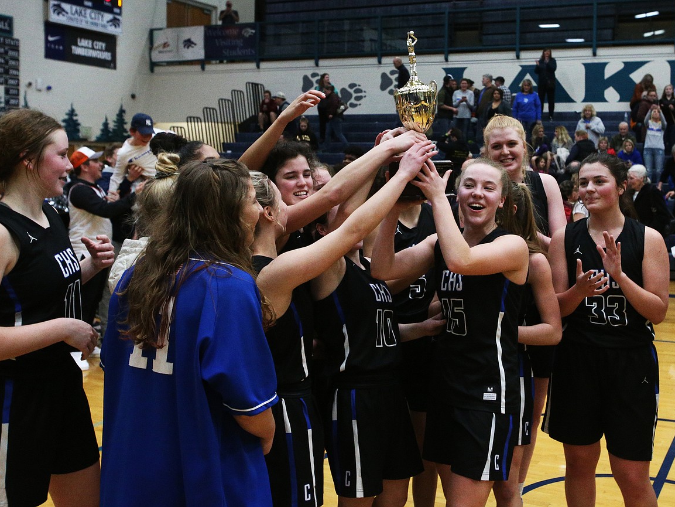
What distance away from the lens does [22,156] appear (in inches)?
92.2

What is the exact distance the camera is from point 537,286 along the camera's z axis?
2.78 metres

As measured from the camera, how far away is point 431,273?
3.21 metres

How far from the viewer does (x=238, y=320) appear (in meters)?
1.79

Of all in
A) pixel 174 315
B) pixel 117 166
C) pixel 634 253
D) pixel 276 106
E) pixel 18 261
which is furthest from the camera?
pixel 276 106

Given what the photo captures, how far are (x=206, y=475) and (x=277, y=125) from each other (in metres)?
1.63

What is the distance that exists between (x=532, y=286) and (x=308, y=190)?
980 mm

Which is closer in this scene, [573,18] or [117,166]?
[117,166]

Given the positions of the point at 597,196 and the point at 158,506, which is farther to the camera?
the point at 597,196

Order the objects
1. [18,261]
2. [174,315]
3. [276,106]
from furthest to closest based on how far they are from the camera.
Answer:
[276,106], [18,261], [174,315]

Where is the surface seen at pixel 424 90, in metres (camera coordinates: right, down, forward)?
(0.35, -0.65, 2.83)

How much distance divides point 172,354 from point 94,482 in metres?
0.98

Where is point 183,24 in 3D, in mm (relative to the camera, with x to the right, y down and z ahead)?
(-4639, -6897, 21318)

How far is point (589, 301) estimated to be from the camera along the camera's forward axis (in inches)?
119

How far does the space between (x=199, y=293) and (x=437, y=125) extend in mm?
14104

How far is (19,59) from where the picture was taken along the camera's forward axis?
1693 centimetres

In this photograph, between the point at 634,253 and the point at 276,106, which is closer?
the point at 634,253

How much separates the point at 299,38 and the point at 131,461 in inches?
709

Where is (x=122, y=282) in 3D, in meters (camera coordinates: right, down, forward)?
(-0.61, 0.08, 2.00)

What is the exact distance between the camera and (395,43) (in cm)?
1798

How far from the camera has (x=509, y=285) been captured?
2.59 m

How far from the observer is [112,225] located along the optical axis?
6690 mm

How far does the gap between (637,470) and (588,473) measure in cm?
23
